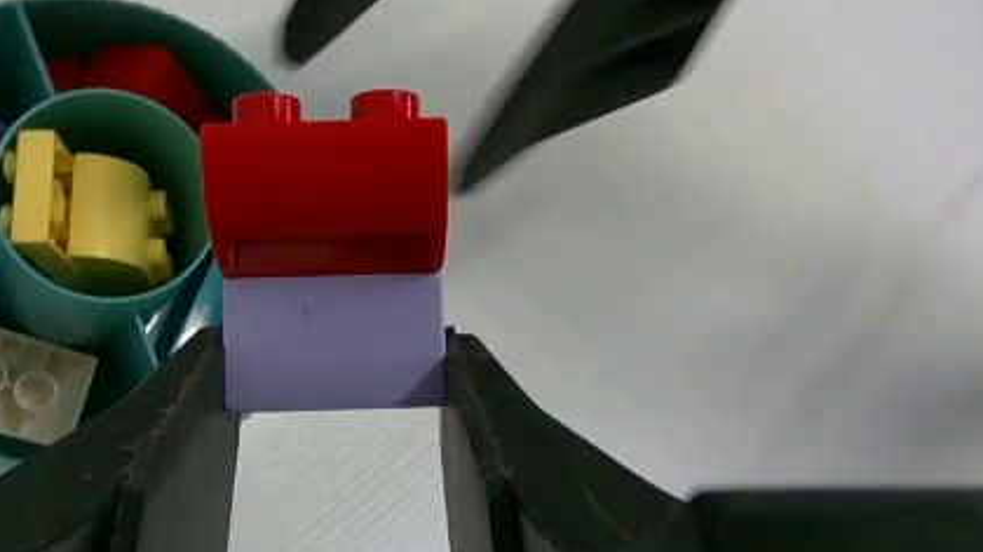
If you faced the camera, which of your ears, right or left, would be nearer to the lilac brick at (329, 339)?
right

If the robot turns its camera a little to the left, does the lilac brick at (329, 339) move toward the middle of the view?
yes

